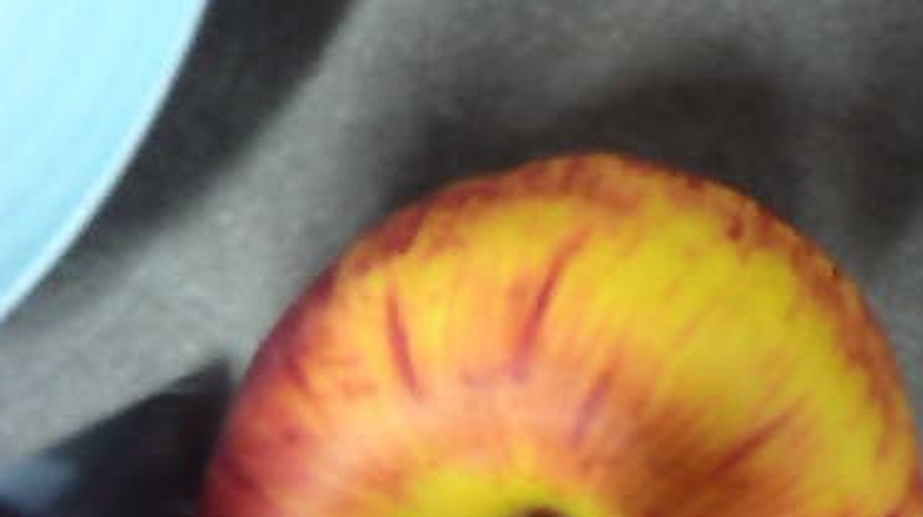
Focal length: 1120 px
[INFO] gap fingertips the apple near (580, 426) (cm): 4.4
